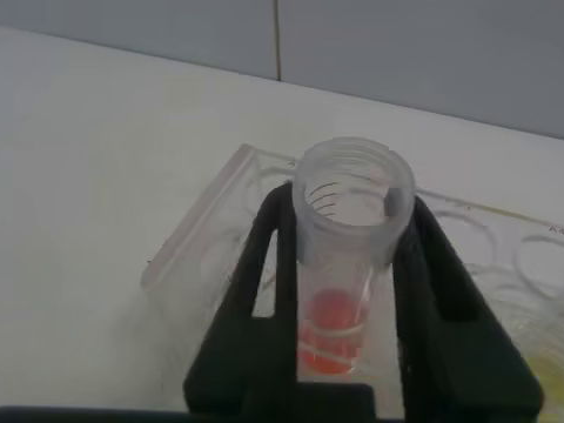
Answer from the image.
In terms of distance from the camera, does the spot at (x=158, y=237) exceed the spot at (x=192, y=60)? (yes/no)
No

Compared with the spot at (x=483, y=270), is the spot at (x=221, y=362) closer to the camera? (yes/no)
Yes

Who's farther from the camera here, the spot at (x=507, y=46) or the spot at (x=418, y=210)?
The spot at (x=507, y=46)

